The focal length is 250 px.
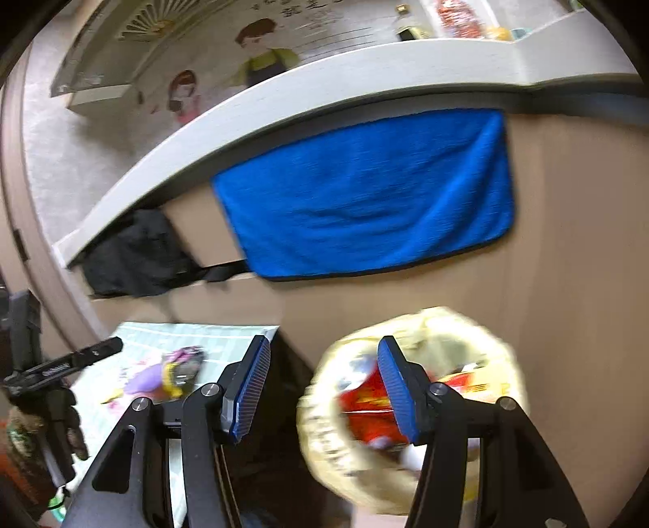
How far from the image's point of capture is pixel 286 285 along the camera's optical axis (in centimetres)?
35.5

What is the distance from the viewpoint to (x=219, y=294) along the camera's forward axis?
406mm

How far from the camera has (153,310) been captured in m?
0.517

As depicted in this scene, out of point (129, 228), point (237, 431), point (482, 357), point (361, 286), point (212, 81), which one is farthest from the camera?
point (212, 81)

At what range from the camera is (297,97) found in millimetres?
202

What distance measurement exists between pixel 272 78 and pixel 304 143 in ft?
0.275

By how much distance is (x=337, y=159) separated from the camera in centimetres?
24.1

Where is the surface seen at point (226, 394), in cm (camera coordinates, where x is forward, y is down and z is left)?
(7.3, 4.0, 3.3)

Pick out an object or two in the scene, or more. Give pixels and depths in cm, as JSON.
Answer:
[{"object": "red wrapper", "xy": [361, 402], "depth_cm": 23.1}, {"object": "blue towel", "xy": [365, 195], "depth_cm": 25.4}]

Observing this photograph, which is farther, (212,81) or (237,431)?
(212,81)

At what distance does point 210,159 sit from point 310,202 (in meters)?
0.149

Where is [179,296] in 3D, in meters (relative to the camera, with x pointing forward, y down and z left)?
(0.446, 0.044, 0.289)

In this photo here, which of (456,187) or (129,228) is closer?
(456,187)

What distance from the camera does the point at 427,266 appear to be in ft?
0.950

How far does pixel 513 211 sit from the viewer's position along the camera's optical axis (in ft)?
0.717

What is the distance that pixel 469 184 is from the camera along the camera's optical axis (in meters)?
0.215

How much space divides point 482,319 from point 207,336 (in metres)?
0.460

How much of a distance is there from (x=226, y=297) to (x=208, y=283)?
42mm
